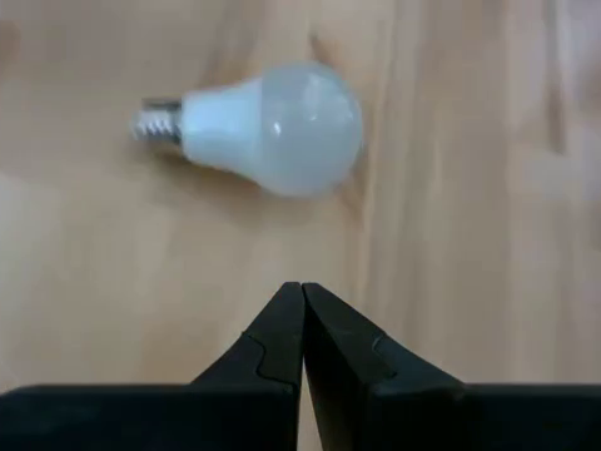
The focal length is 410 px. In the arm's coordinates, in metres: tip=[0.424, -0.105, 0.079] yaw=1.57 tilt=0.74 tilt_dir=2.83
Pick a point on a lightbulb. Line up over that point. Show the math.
Lightbulb: pixel (264, 124)
Where the gripper would land: (239, 330)
Gap right in the picture ~ -0.001 m
Gap up in the picture ~ 0.078 m
Picture right, in the arm's axes = (cos(yaw), sin(yaw)) = (cos(1.57), sin(1.57)) = (0.001, 1.000)
Picture up, in the arm's axes = (-sin(yaw), cos(yaw)) = (-1.000, 0.001)
Move = gap right * picture right + gap up * picture up = -0.001 * (0.001, 1.000) + 0.078 * (-1.000, 0.001) = (-0.078, -0.001) m
Goal = tip + move = (0.424, -0.105) + (-0.078, -0.001) = (0.346, -0.106) m
Distance to move = sqrt((-0.078)**2 + (-0.001)**2) = 0.078 m
Already lined up (within 0.02 m)? 0.078 >= 0.02, so no
